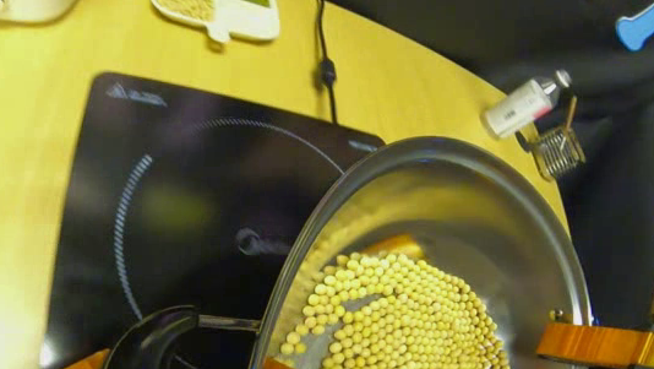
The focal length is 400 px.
* **the stainless steel pot at column 488, row 205 camera range:** 23.4 cm
* **point column 343, row 168-the black induction cooktop at column 181, row 162 closer to camera:** the black induction cooktop at column 181, row 162
* **point column 77, row 32 depth (from camera):** 28.2 cm
* **point column 245, row 137 camera depth:** 27.5 cm
* **depth of point column 239, row 260:** 23.0 cm
